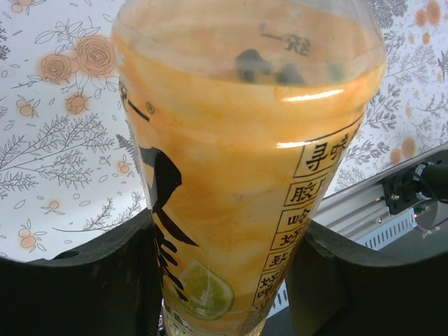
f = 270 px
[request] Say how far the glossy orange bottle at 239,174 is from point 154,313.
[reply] 8.0 centimeters
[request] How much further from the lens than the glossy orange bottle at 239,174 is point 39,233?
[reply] 21.7 centimeters
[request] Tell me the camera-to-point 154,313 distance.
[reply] 10.9 centimeters
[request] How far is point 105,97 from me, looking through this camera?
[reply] 29.7 centimeters
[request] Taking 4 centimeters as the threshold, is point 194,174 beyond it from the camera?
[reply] Yes
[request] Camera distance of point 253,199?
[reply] 6.6 centimeters
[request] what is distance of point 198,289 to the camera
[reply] 9.3 centimeters
